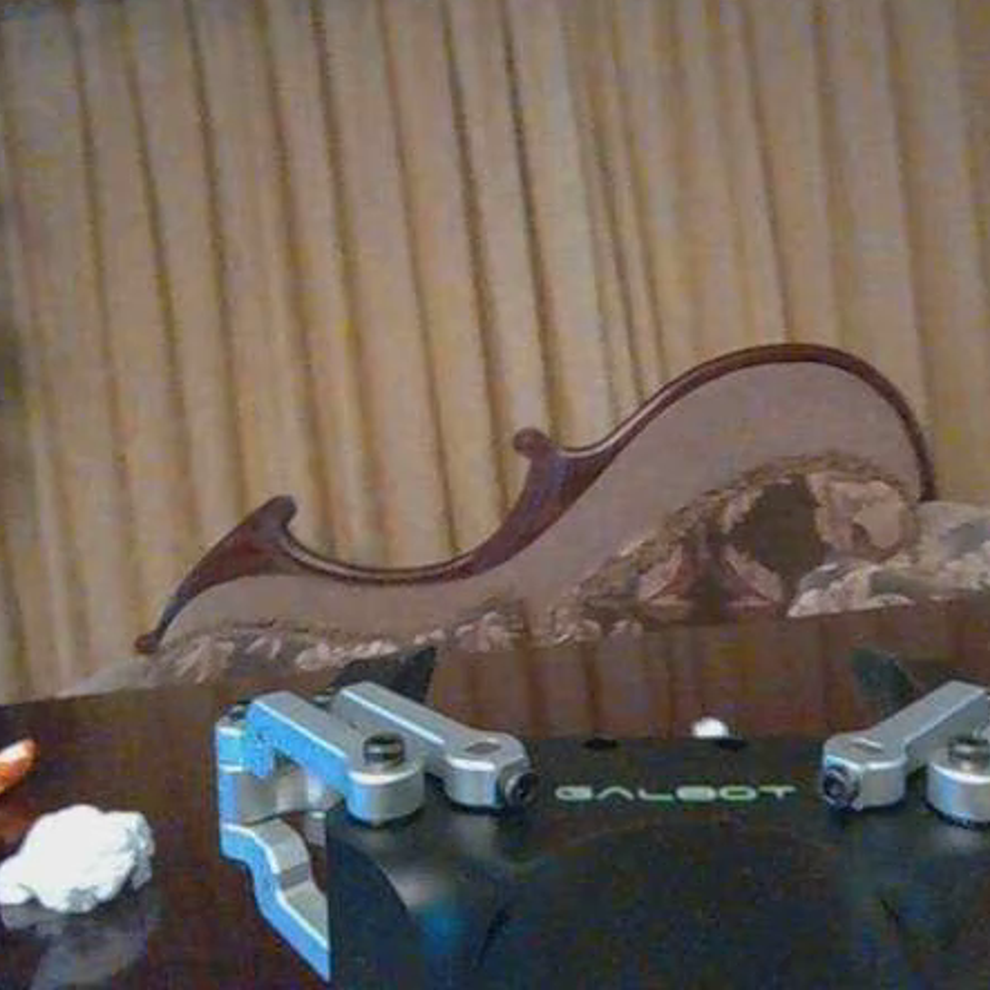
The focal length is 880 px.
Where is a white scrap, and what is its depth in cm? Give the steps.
Pixel: (77, 859)
Edge pixels: (55, 811), (89, 912)
Size in pixels = √((89 - 55)² + (912 - 811)²) = 107 px
Real size ≈ 4.3 cm
Depth = focal length × real size / size in pixels = 880 × 4.3 / 107 = 35.4 cm
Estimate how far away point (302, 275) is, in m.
2.330
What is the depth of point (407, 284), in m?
2.318
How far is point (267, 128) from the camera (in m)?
2.323
